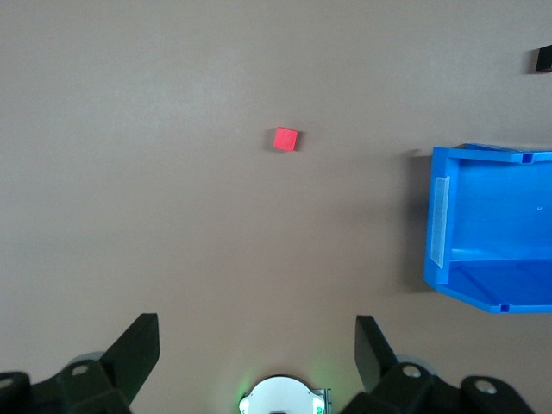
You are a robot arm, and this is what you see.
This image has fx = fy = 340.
[request] Not the length, the width: how wide is the red cube (inches)?
[reply] Best guess: 1.3 inches.
[request] What's the range from the camera to the blue bin (inches)?
[reply] Its depth is about 23.3 inches.
[request] Any idea how far the red cube @ (286,137) is from the blue bin @ (489,223) (inches)?
[reply] ~15.4 inches
[request] What depth does the camera see the red cube at (inches)?
[reply] The depth is 21.7 inches.
